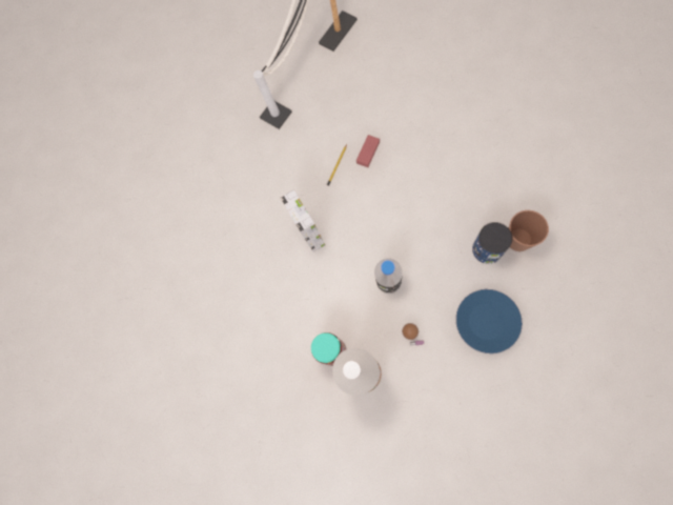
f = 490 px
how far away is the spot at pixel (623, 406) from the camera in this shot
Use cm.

107.0 cm.

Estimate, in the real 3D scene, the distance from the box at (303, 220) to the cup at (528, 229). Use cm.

54.9 cm.

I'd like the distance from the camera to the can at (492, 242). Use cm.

108.8 cm.

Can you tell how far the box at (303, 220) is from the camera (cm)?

108.0 cm.

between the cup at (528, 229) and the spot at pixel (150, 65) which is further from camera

The spot at pixel (150, 65).

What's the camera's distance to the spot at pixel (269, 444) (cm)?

113.8 cm.

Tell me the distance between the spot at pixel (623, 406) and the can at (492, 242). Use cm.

45.8 cm.

